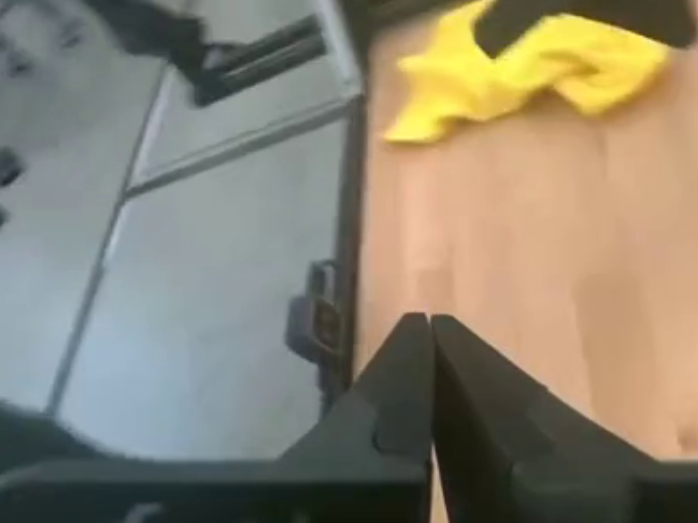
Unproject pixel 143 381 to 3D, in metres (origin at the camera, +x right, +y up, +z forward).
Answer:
(-0.665, -0.388, 1.942)

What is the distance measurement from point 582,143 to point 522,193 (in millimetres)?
68

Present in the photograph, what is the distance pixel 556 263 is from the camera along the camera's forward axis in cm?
45.1

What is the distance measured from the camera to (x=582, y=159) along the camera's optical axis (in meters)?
0.485

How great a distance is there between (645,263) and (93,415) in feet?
6.444

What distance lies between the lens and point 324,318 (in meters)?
0.501

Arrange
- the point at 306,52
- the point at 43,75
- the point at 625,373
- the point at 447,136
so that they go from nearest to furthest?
the point at 625,373
the point at 447,136
the point at 306,52
the point at 43,75

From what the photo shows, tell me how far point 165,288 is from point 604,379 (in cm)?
192.0

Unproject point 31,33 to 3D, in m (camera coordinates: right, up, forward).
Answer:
(-2.177, 1.571, 4.065)

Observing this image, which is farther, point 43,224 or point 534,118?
point 43,224

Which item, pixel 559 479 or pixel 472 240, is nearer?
pixel 559 479

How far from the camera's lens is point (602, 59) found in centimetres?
49.5

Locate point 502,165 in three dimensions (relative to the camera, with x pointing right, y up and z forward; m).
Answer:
(0.141, 0.089, 0.527)

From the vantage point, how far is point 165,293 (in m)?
2.104

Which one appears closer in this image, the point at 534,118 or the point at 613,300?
the point at 613,300

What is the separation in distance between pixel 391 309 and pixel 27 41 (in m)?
4.443

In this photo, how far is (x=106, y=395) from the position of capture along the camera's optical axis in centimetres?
200.6

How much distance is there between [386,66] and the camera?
69.6cm

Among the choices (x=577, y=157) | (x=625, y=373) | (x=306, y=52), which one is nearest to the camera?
(x=625, y=373)

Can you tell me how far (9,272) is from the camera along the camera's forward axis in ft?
9.036

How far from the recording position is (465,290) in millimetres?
482

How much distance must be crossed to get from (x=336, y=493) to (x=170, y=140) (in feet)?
8.988

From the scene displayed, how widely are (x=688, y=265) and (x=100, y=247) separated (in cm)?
242.1
